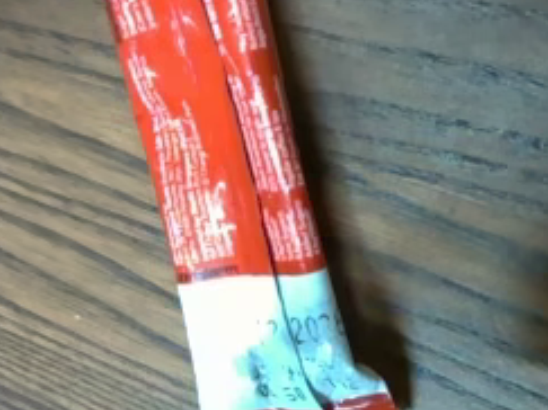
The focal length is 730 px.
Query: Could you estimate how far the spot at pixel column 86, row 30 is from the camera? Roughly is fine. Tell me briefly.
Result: 5 in, roughly.
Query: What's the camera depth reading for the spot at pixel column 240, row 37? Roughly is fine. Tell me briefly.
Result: Roughly 4 in from the viewpoint.
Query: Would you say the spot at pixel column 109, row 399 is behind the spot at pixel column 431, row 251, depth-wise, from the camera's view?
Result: yes
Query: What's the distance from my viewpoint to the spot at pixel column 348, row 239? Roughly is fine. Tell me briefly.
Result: Approximately 5 in.
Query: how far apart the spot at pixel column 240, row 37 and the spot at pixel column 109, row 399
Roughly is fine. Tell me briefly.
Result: The distance is about 3 in.
